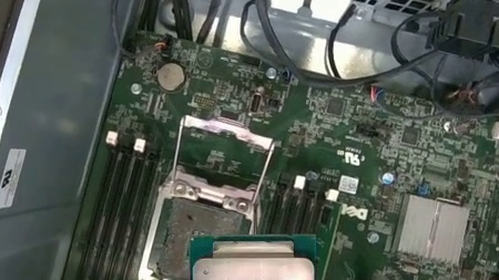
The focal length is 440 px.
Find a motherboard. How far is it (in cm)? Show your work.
Position in the image: (217, 146)
Endpoints: (89, 183), (494, 271)
Size in pixels = sqrt((494 - 89)^2 + (271 - 183)^2) = 414 px
True size ≈ 30.1 cm
Depth = focal length * true size / size in pixels = 440 * 30.1 / 414 = 32.0 cm
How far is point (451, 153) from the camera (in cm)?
32.0
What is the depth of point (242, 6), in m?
0.344
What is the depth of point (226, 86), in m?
0.326
